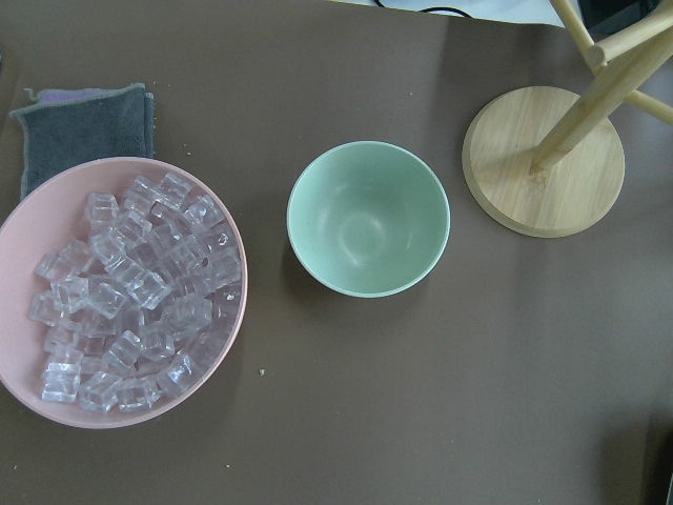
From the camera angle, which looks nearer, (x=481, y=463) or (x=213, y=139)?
(x=481, y=463)

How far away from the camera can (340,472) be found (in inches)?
16.18

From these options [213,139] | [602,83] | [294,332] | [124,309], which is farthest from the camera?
[213,139]

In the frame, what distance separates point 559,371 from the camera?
0.43m

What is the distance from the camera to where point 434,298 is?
44.2 cm

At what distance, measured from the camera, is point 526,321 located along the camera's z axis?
17.16 inches

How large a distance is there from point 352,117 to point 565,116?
7.64 inches

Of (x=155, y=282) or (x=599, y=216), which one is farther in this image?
(x=599, y=216)

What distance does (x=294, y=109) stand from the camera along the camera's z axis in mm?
487

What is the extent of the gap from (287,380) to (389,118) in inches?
10.59

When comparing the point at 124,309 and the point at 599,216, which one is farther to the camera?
the point at 599,216

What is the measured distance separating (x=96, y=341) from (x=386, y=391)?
9.68 inches

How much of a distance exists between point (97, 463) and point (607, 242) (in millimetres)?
496

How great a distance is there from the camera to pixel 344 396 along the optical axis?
42.5 centimetres

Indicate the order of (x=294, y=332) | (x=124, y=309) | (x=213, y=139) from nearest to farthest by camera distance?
1. (x=124, y=309)
2. (x=294, y=332)
3. (x=213, y=139)

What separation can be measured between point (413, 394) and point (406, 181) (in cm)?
18.6

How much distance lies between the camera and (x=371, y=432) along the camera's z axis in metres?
0.42

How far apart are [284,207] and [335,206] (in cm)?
5.3

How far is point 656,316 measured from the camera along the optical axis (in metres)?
0.43

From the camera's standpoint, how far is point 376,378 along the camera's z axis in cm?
42.8

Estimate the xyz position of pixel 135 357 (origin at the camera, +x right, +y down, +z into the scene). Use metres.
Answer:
(-0.161, 0.084, 0.385)

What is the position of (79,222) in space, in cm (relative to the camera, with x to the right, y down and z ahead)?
(-21.7, -2.4, 40.7)

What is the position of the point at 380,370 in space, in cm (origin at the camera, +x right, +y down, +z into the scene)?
(3.7, 10.6, 42.9)
